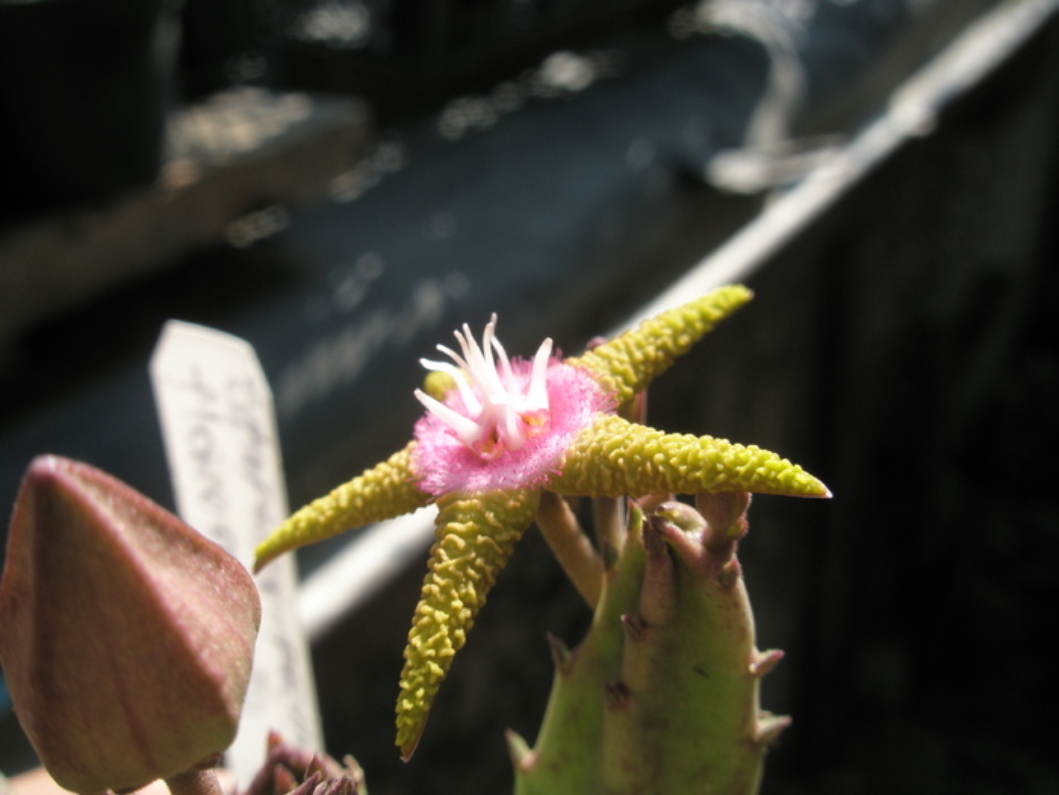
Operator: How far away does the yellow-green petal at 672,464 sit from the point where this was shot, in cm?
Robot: Around 11.1 cm.
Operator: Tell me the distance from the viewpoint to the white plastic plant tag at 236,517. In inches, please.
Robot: Around 5.8 in.
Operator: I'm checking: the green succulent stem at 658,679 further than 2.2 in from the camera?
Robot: Yep.
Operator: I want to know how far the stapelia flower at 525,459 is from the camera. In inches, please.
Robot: Around 4.8 in.
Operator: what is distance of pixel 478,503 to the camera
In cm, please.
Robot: Around 11.8 cm.
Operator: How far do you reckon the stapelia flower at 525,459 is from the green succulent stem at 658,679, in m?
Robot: Around 0.019 m.
